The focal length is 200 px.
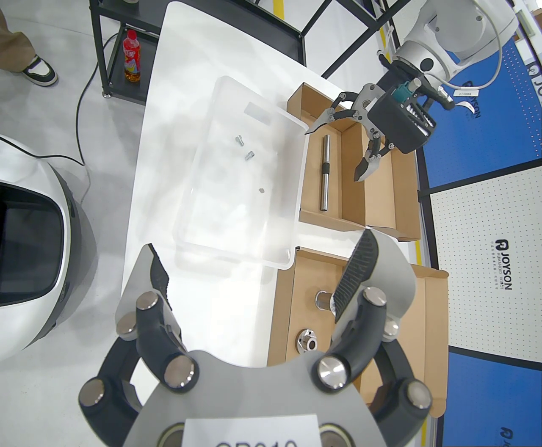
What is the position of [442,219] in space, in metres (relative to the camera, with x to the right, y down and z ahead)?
(1.074, 0.007, 1.179)

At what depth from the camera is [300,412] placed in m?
0.05

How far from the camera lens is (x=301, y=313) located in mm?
423

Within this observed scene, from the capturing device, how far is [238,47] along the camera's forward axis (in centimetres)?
45.7

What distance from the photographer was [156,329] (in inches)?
2.68

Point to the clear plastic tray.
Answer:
(296,182)

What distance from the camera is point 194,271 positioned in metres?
0.33

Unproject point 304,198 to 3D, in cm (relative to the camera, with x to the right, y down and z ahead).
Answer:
(9.2, -4.7, 49.7)

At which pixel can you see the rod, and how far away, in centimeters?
[325, 170], 52.4 centimeters

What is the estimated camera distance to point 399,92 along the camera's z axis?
19.4 centimetres

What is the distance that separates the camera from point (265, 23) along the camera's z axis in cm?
80.1

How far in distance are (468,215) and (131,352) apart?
1.51 m

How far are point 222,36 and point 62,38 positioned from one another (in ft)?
3.28

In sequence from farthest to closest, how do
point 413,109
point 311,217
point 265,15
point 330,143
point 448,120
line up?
1. point 448,120
2. point 265,15
3. point 330,143
4. point 311,217
5. point 413,109

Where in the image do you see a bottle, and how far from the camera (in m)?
(133, 54), 0.761 m

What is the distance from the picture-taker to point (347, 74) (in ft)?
6.03

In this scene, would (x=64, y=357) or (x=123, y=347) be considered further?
(x=64, y=357)

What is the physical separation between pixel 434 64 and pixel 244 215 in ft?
1.19

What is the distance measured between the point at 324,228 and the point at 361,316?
0.46m

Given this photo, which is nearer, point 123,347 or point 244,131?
point 123,347
